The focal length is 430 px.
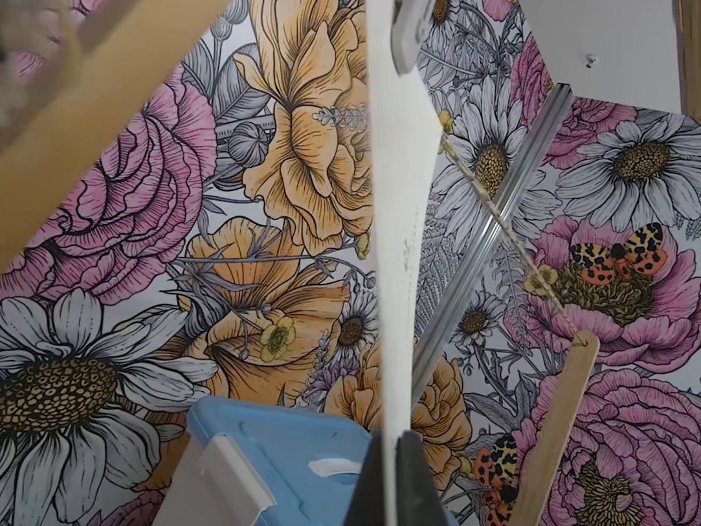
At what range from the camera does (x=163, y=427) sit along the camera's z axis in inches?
23.45

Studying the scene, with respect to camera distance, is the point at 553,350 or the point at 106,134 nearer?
the point at 106,134

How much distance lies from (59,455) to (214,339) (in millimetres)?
181

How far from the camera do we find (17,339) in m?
0.456

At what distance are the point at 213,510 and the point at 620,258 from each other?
0.717m

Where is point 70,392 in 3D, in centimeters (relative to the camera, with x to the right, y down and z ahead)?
(-28.6, 12.2, 50.7)

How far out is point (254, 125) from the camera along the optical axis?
0.515 metres

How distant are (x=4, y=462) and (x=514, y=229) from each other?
32.72 inches

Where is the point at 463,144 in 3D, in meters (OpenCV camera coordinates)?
(0.213, -0.210, 0.779)

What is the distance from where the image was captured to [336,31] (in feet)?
1.749

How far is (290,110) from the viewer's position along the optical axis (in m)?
0.537

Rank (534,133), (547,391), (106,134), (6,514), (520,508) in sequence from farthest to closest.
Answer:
1. (534,133)
2. (547,391)
3. (6,514)
4. (520,508)
5. (106,134)

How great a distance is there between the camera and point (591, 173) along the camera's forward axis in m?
0.824

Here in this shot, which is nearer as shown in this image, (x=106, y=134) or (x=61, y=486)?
(x=106, y=134)

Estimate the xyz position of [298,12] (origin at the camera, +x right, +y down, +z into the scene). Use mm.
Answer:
(-59, -274, 492)

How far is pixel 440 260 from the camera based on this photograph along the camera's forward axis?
2.806 feet

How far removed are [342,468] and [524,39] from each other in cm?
76.4

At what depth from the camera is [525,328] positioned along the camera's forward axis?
81.5 cm

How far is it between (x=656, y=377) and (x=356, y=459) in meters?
0.482

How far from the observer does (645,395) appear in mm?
664

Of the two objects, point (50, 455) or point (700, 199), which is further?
point (700, 199)

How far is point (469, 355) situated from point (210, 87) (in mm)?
654

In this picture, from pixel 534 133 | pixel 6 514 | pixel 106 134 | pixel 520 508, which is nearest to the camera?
pixel 106 134
